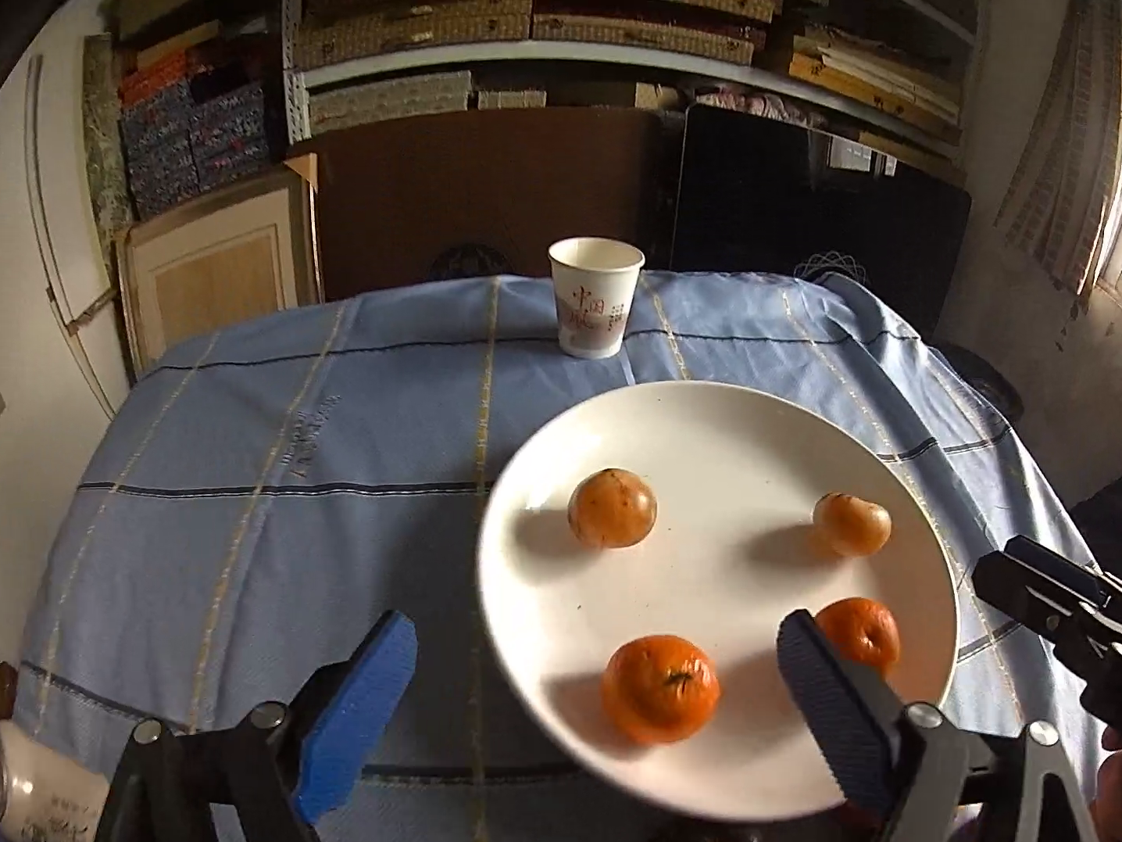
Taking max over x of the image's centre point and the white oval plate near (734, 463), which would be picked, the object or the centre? The object.
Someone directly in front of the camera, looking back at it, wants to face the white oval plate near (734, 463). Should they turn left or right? Left.
